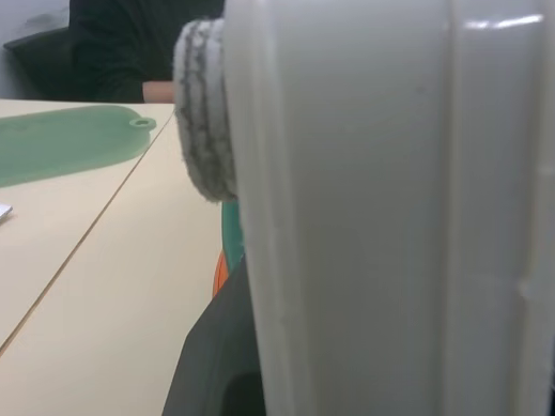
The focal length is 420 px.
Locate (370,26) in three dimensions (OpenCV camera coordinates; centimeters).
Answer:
(1.2, -2.4, 5.5)

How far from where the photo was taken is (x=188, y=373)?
0.06 m

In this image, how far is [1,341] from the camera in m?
0.30

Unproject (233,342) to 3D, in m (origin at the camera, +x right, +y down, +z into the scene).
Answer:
(-0.007, 0.020, 0.064)

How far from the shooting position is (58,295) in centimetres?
33.1

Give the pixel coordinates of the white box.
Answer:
(407, 222)

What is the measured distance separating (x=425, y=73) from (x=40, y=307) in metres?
0.34

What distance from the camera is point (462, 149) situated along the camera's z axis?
2.17 inches

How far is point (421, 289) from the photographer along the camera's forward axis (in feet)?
0.19

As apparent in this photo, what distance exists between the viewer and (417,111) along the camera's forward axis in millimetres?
55

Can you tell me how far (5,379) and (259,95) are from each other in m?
0.30

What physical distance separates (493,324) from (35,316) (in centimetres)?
33.7

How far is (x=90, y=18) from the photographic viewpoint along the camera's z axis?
0.87m

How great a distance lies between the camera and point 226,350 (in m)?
0.06
